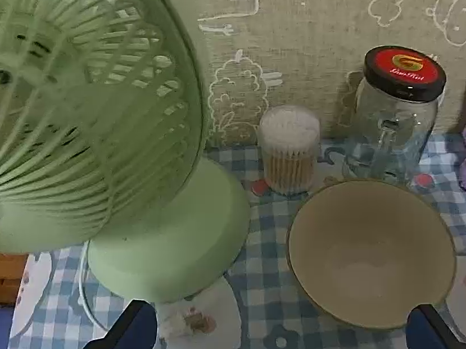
Operator: Should the camera pan left to bring the green desk fan to the centre of the shot?
Options: yes | no
Robot: yes
Operator: After the wrist spins the camera 180 degrees about its viewing axis, where does the beige bowl located at (371, 253) appear, left or right?
Options: right | left
Robot: left
